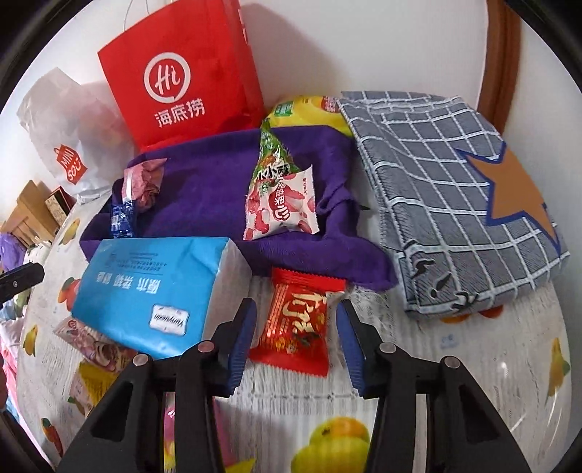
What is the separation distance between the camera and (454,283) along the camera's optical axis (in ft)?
0.41

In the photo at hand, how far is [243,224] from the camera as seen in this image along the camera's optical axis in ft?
0.72

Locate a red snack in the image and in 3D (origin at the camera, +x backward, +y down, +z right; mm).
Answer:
[297,328], at (-136, 51, 1)

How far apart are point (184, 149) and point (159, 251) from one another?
246 mm

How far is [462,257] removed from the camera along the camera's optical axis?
138 mm

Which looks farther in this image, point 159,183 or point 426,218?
point 159,183

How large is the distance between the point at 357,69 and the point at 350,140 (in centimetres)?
17.9

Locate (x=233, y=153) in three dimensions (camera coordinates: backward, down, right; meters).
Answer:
(-0.301, -0.138, -0.091)

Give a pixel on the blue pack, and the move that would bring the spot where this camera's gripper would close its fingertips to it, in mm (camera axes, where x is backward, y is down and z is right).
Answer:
(153, 287), offset (10, -11, -91)

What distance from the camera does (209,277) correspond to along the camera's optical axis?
0.12m

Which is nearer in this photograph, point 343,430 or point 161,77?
point 343,430

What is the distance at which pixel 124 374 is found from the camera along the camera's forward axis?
4.9 centimetres

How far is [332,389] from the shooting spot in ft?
0.42

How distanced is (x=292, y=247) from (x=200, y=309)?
0.08 m

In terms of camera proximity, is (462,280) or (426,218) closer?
(462,280)

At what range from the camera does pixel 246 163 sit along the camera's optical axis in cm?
28.3

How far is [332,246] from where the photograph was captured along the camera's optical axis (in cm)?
15.4

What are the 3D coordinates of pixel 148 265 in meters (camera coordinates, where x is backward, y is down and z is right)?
(-0.130, 0.012, -0.100)

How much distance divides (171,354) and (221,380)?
0.06 metres
